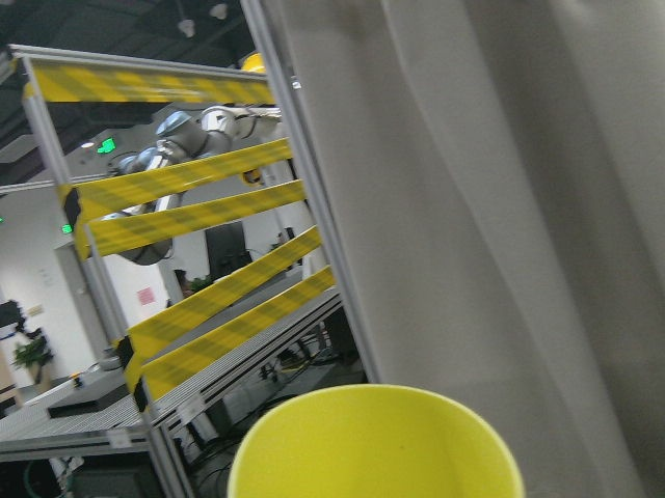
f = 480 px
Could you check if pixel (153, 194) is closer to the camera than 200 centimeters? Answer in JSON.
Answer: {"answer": true}
